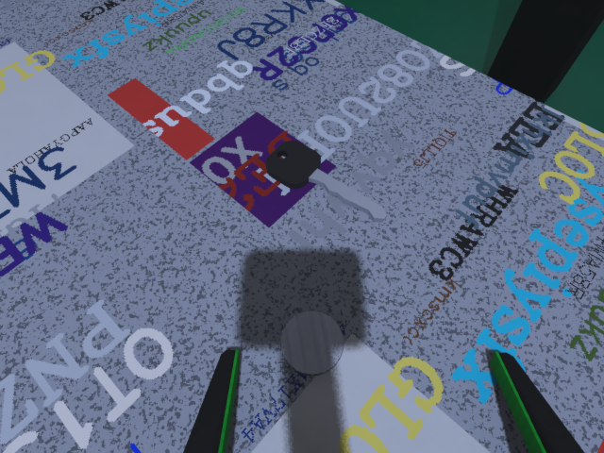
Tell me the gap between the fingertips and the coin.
Approximately 1.6 cm.
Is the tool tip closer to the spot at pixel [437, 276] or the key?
The spot at pixel [437, 276].
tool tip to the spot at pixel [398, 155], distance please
Approximately 8.0 cm.
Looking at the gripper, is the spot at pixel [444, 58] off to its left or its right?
Right.
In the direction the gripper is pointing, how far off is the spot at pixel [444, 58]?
Approximately 12.5 cm.
